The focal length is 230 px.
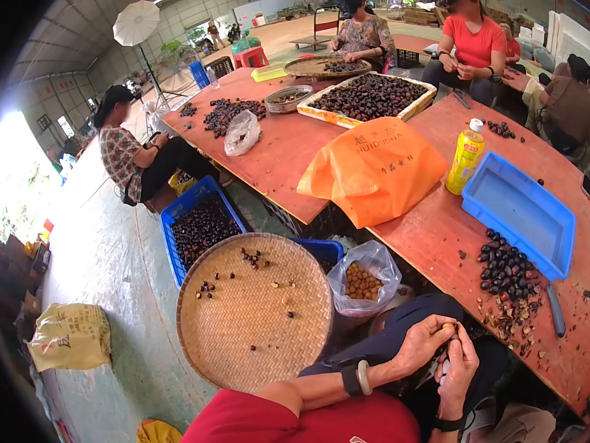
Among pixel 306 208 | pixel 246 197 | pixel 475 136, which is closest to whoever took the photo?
pixel 475 136

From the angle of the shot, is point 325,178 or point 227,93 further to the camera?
point 227,93

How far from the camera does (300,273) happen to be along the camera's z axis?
76.1cm

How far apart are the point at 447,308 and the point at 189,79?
3.479 metres

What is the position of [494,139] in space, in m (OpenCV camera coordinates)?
(0.671, -0.283, 0.514)

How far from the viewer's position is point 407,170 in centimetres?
49.1

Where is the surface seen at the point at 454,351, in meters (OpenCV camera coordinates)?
(0.246, 0.214, 0.251)

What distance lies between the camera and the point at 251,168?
2.538ft

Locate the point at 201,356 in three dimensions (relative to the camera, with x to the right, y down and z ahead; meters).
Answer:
(-0.342, 0.467, 0.645)

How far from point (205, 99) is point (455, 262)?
1.661 m

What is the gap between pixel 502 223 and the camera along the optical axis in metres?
0.355

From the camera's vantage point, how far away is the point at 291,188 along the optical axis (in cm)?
67.4

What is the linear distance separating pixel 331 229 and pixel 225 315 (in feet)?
1.764

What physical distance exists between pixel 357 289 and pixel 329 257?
20.1 centimetres

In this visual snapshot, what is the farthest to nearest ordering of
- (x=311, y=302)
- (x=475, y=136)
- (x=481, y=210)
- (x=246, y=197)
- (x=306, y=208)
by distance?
(x=246, y=197) → (x=311, y=302) → (x=306, y=208) → (x=481, y=210) → (x=475, y=136)

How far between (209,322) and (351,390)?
611 millimetres

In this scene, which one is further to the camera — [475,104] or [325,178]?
[475,104]

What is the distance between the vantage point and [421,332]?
0.289m

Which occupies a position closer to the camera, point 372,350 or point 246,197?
point 372,350

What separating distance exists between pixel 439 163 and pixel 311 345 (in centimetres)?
63.3

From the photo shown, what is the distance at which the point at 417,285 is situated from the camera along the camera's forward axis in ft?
2.458

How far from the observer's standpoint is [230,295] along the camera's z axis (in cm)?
77.2

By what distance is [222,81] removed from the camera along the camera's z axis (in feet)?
5.095
